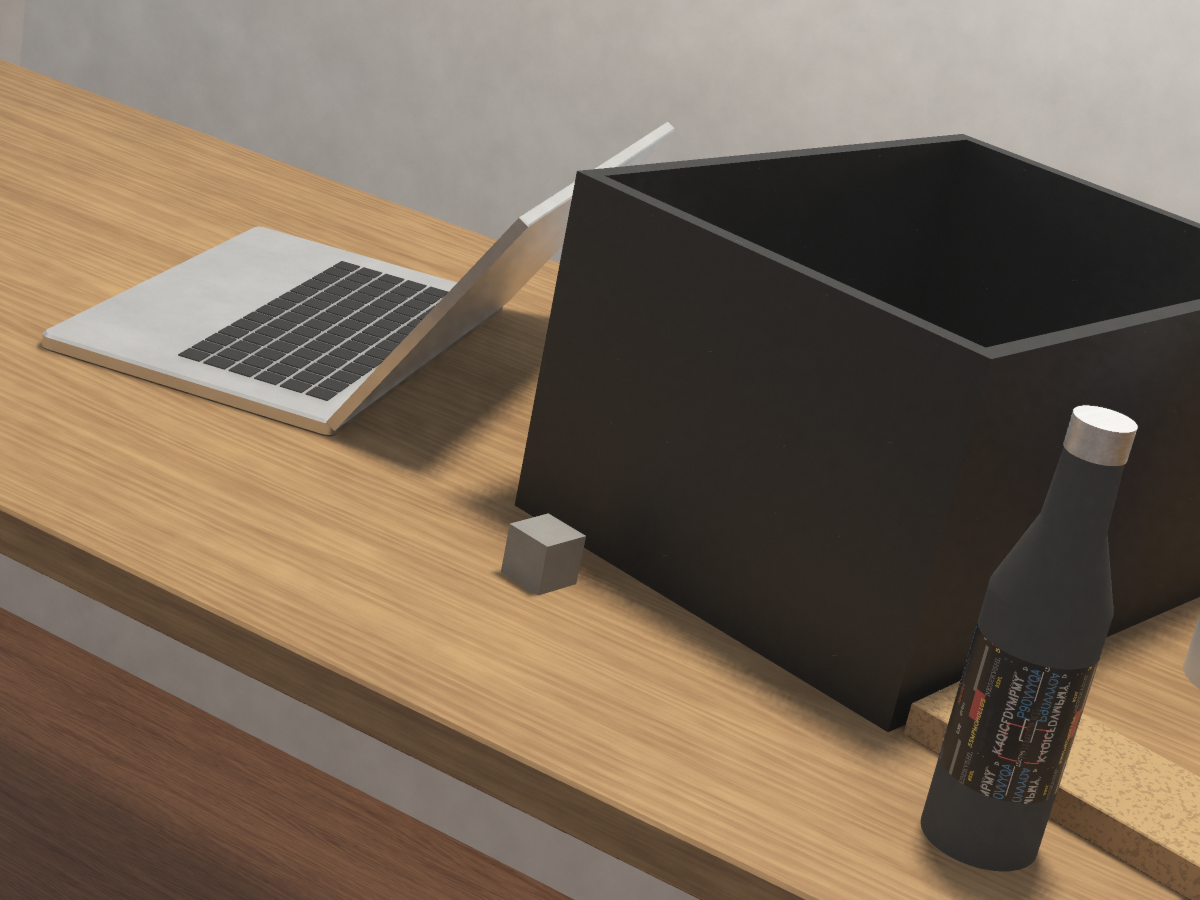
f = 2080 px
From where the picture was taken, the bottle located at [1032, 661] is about 38.4 inches away.
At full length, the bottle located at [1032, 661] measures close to 9.3 inches.
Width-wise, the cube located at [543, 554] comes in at 1.8 inches.
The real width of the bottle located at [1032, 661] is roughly 2.3 inches.
